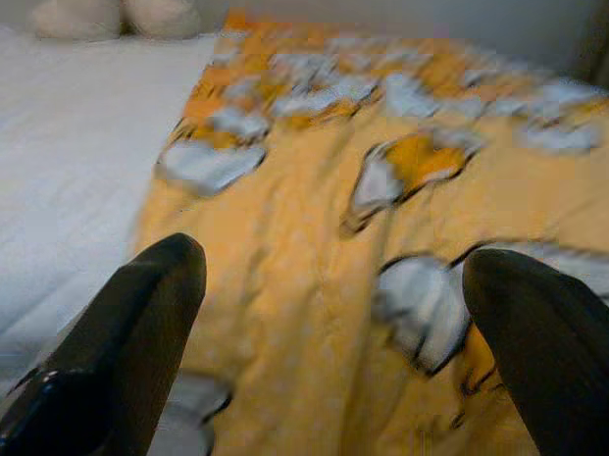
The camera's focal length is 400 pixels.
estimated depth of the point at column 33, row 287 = 35.5 cm.
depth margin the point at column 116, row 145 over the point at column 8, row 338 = 23.5 cm.
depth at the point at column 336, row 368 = 34.3 cm.
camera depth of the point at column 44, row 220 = 41.6 cm.
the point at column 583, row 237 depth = 39.6 cm.
